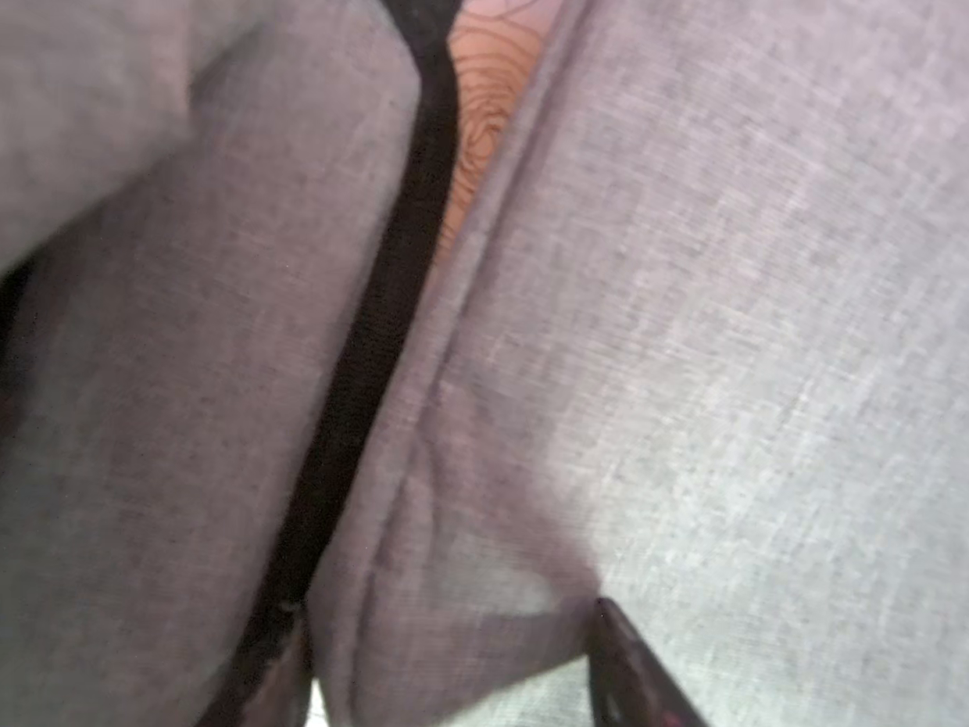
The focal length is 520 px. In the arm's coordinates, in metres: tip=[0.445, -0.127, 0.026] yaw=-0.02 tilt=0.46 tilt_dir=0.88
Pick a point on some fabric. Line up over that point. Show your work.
Fabric: at (97, 568)
Where the gripper would land: (458, 615)
Offset right in the image ≈ -0.054 m
Offset up in the image ≈ 0.019 m
Image right, in the arm's axes = (cos(yaw), sin(yaw)) = (cos(-0.02), sin(-0.02)) = (1.000, -0.020)
Image up, in the arm's axes = (-sin(yaw), cos(yaw)) = (0.020, 1.000)
Move = offset right × image right + offset up × image up = -0.054 × (1.000, -0.020) + 0.019 × (0.020, 1.000) = (-0.054, 0.020) m
Target = tip + move = (0.445, -0.127) + (-0.054, 0.020) = (0.391, -0.107) m
Distance to move = √((-0.054)² + 0.020²) = 0.058 m
Already lined up (within 0.02 m)? 0.058 ≥ 0.02, so no
